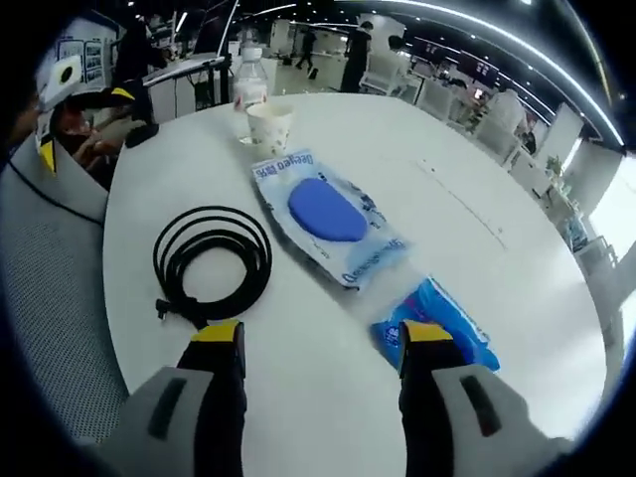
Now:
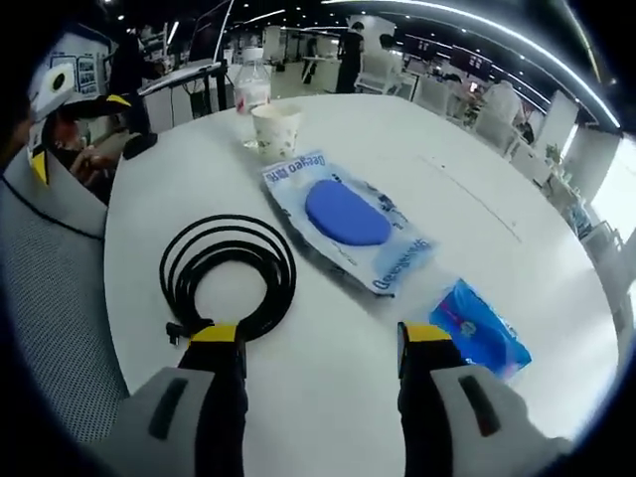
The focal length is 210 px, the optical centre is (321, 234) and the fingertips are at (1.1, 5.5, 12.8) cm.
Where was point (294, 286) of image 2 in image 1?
[270, 272]
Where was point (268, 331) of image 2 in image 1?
[244, 311]
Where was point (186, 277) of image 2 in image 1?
[176, 261]
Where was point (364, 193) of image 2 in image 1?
[347, 192]
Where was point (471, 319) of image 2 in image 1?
[435, 319]
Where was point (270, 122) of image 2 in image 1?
[263, 122]
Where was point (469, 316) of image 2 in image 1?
[433, 315]
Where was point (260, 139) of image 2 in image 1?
[254, 137]
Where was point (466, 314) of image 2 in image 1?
[430, 313]
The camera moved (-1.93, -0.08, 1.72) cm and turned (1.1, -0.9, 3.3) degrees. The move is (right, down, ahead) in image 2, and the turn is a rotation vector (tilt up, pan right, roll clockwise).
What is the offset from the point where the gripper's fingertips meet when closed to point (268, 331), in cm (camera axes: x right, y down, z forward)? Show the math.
Match in image 1: (244, 311)
Lens distortion: too large to triangulate
Estimated depth ≈ 13.9 cm
Right of the camera ≈ -3.9 cm
Down from the camera ≈ 7.1 cm
Offset = (right, down, depth) − fingertips = (-3.9, 7.1, 13.9) − (1.1, 5.5, 12.8) = (-5.0, 1.6, 1.1) cm
Between the fingers? maybe
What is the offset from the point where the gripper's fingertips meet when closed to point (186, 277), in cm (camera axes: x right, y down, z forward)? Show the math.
Match in image 1: (176, 261)
Lens distortion: too large to triangulate
Estimated depth ≈ 15.8 cm
Right of the camera ≈ -12.2 cm
Down from the camera ≈ 3.9 cm
Offset = (right, down, depth) − fingertips = (-12.2, 3.9, 15.8) − (1.1, 5.5, 12.8) = (-13.3, -1.6, 3.0) cm
Between the fingers? no
